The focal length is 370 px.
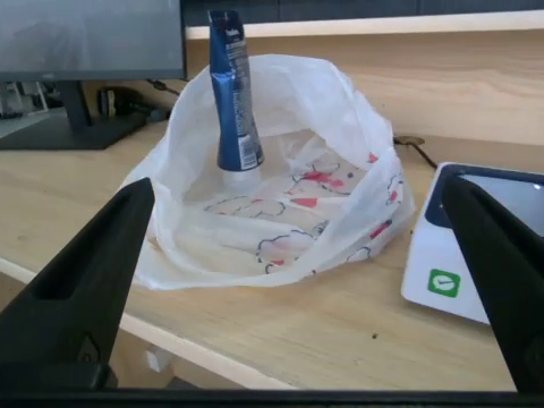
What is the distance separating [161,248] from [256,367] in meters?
0.12

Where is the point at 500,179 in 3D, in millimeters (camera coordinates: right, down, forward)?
(176, -19, 286)

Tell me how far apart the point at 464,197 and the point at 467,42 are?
495 mm

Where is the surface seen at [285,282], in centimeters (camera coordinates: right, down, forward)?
(0.9, 5.6, 26.7)

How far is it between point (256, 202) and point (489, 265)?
0.32 metres

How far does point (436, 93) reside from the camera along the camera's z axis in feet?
1.81

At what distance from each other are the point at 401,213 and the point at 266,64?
9.51 inches

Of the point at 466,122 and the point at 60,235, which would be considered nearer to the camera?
the point at 60,235

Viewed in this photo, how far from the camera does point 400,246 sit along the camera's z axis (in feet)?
1.04

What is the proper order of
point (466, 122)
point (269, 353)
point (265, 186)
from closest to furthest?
point (269, 353), point (265, 186), point (466, 122)

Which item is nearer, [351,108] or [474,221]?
[474,221]

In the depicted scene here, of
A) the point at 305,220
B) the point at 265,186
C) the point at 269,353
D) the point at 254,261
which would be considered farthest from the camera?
the point at 265,186

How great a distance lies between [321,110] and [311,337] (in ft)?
0.94

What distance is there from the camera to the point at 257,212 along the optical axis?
1.270 ft

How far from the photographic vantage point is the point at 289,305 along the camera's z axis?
0.27 m

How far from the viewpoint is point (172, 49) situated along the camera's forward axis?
1.959 feet

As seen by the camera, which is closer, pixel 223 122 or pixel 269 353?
pixel 269 353

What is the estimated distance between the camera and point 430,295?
0.25 metres

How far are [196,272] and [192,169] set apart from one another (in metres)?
0.17

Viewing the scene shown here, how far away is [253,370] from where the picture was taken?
226 millimetres

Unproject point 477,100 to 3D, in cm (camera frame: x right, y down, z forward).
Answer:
(29.5, -14.9, 53.3)

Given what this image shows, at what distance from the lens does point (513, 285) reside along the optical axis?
8.5 centimetres

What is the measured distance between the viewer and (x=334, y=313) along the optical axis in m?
0.26
